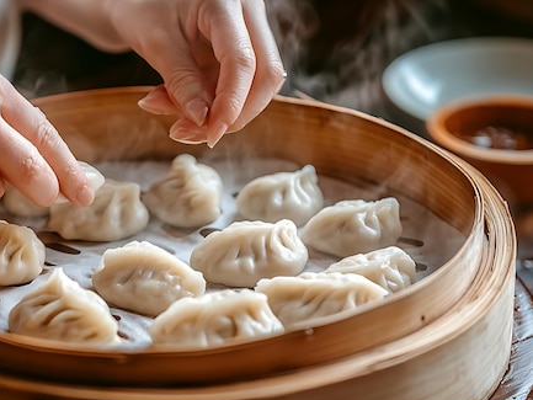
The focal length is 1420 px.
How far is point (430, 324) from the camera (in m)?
0.660
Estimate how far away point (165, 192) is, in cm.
85.8
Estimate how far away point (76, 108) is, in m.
0.877
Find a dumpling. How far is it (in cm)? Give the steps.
Position in the image: (216, 320)
Edge pixels: (148, 328), (272, 313)
Size in the image = sqrt((272 - 148)^2 + (328 - 313)^2) = 125 px
Actual size: about 6.1 cm
Distance = focal length * actual size / size in the image = 1420 * 6.1 / 125 = 69.3 cm
